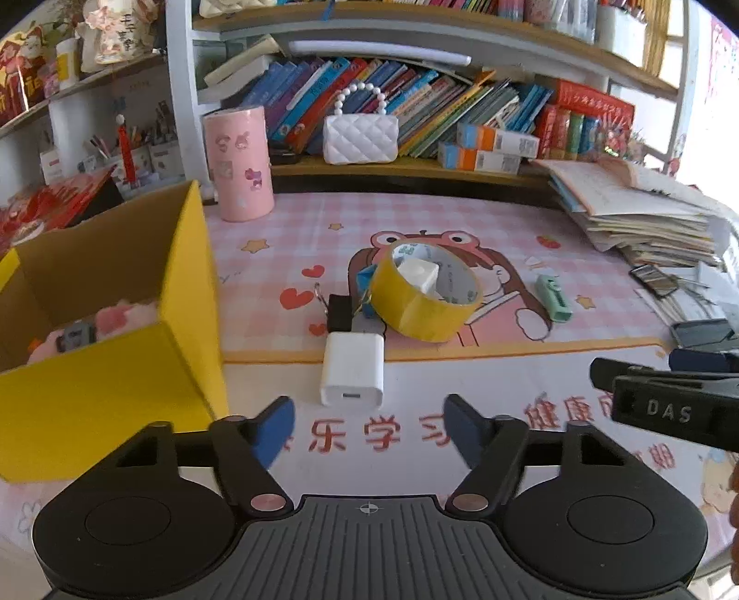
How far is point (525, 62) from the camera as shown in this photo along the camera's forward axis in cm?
54.0

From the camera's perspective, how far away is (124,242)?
27.4 cm

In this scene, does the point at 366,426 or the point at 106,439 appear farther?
the point at 366,426

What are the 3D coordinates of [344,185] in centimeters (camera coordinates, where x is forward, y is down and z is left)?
(57.7, -23.6, 4.7)

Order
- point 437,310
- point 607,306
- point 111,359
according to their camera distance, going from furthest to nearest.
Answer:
point 607,306 > point 437,310 > point 111,359

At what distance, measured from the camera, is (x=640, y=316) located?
33.0 centimetres

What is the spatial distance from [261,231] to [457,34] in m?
0.51

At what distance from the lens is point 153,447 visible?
7.7 centimetres

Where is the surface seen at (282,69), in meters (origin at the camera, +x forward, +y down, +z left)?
(0.480, -0.444, 0.157)

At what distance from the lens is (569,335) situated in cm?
30.4

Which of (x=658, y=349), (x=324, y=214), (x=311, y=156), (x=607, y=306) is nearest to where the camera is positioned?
(x=658, y=349)

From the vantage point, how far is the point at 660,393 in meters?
0.10

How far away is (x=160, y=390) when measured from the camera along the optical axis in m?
0.15

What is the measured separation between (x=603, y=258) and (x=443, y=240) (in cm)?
25.8

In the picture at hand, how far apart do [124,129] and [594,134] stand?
89.5 centimetres

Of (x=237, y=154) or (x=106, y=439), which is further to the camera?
(x=237, y=154)

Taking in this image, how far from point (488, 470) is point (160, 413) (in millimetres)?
170

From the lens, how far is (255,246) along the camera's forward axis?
0.41 meters

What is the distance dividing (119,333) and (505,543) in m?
0.23

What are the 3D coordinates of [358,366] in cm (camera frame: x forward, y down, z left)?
(23.8, 3.3, 0.9)

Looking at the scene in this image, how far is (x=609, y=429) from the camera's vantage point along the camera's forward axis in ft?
0.73

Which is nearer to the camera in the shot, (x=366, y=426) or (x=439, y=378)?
(x=366, y=426)

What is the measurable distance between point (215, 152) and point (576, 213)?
1.779ft
